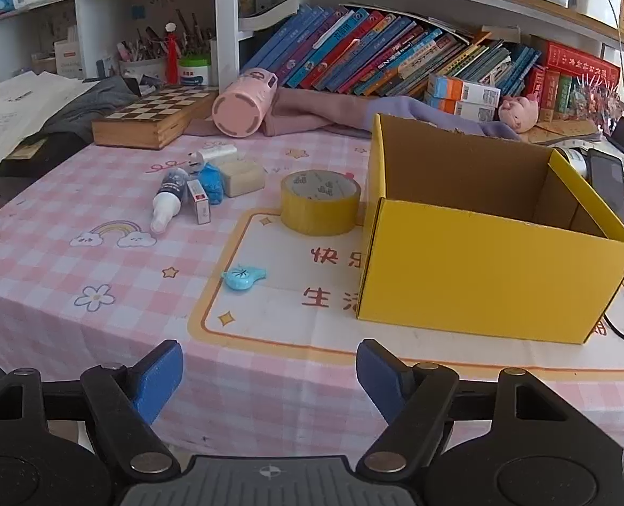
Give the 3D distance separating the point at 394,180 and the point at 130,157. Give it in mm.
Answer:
Around 416 mm, point to point.
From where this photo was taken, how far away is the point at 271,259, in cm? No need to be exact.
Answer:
That's 40 cm.
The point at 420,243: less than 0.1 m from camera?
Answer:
No.
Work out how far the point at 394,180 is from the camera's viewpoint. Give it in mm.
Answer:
Roughly 488 mm from the viewpoint.
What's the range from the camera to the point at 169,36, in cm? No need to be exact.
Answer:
Its depth is about 73 cm.
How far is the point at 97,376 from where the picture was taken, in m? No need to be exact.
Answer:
Maybe 0.08 m.
